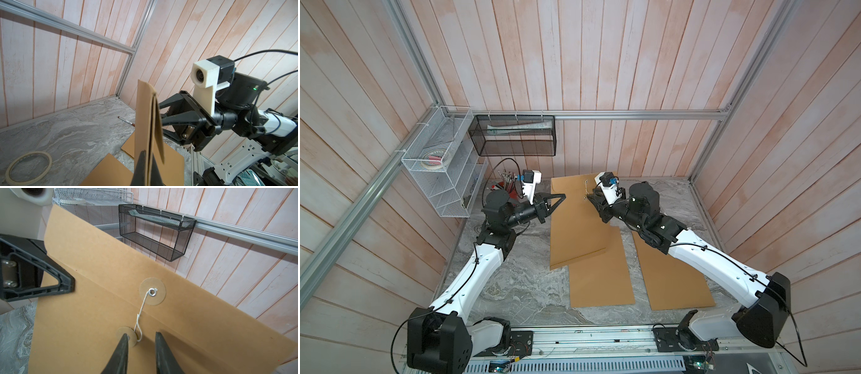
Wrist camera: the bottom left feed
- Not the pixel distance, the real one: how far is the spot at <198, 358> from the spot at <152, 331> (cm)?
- about 4.7 centimeters
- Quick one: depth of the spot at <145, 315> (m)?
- about 0.101 meters
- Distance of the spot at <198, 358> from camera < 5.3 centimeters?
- nope
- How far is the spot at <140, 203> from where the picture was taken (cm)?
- about 57.1 centimeters
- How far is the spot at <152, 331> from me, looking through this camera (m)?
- about 0.103 meters
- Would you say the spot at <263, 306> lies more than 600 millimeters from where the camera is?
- nope
